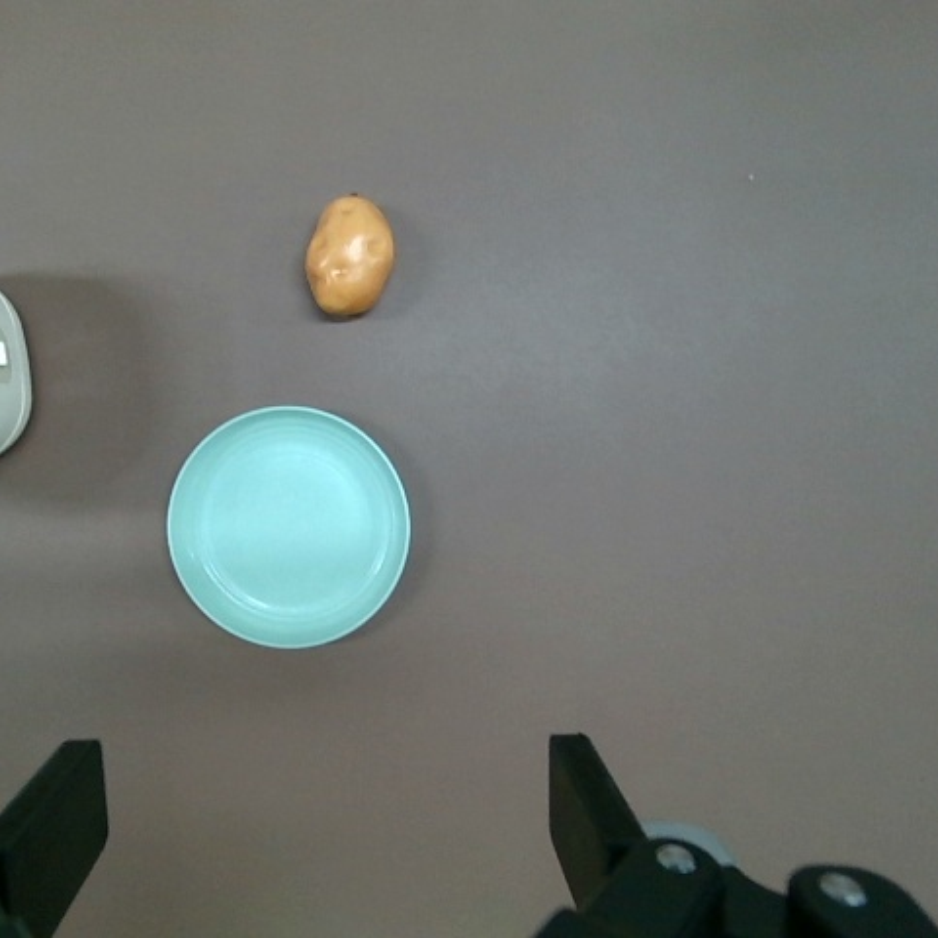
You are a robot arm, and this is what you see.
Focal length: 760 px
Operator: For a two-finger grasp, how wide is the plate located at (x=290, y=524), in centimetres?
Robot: 20.1 centimetres
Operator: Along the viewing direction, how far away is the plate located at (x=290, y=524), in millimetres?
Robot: 631 millimetres
